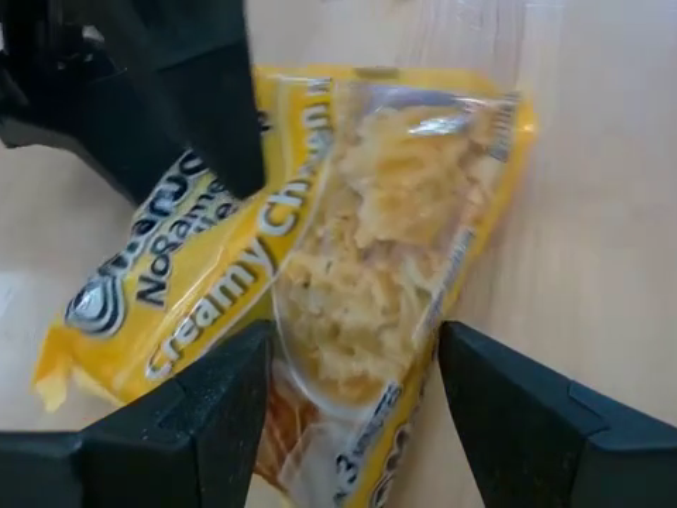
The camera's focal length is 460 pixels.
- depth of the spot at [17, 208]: 20.2 cm.
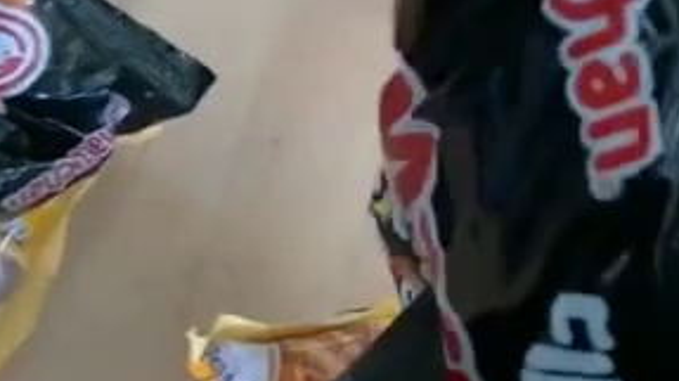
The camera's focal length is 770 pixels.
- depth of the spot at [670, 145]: 6.0 cm.
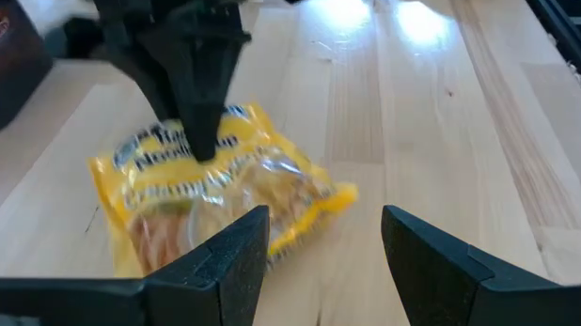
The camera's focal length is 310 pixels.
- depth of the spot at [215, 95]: 17.6 cm.
